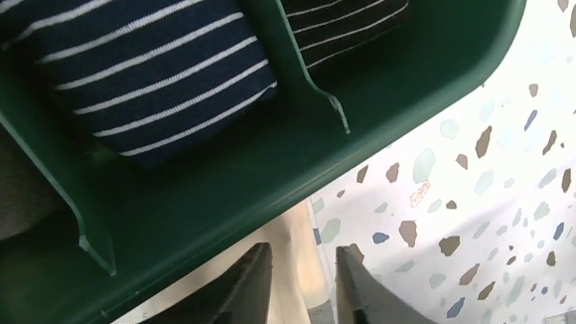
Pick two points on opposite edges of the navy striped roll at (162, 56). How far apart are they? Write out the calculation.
Actual size ≈ 5.2 cm
Opposite edges: (30, 56), (264, 56)
Size in pixels = 264 - 30 = 234 px
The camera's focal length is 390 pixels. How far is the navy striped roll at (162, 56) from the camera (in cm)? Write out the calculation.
Distance from the camera = focal length * actual size / size in pixels = 390 * 5.2 / 234 = 8.7 cm
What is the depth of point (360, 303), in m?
0.087
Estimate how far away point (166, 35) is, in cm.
8.4
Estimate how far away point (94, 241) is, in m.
0.075
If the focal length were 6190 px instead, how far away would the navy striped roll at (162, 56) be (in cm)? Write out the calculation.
Distance from the camera = focal length * actual size / size in pixels = 6190 * 5.2 / 234 = 137.6 cm
